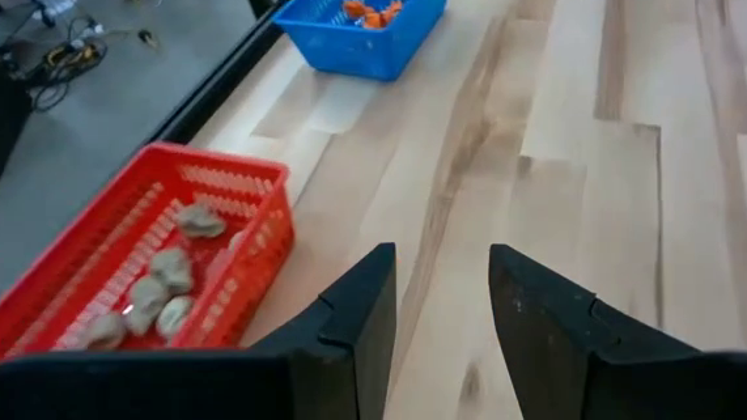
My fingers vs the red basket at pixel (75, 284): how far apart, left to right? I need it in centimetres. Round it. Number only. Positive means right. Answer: -20
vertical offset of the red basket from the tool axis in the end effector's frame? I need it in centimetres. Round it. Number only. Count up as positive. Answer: -8
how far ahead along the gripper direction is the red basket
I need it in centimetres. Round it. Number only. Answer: 11
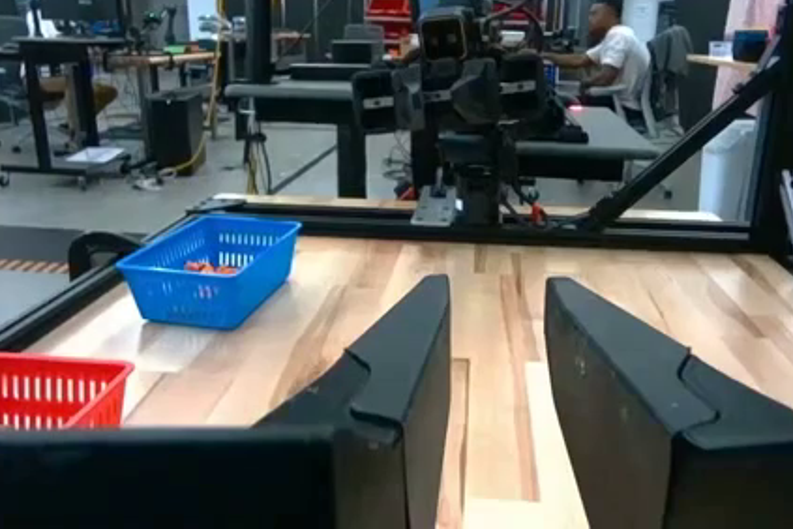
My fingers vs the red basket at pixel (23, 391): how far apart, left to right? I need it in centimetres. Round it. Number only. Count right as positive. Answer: -27
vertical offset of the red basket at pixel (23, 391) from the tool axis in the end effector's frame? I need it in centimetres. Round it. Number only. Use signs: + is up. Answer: -18
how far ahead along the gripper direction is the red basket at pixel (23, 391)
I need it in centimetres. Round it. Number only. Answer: 21
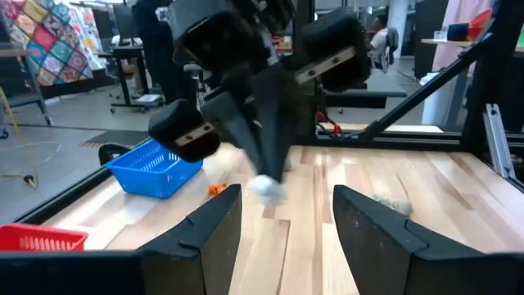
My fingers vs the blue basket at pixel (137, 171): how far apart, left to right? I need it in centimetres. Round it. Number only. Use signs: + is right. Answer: -21
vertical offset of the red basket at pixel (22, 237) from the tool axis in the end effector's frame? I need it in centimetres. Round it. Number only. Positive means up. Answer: -14
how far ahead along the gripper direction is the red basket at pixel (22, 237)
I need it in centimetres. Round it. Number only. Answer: 15
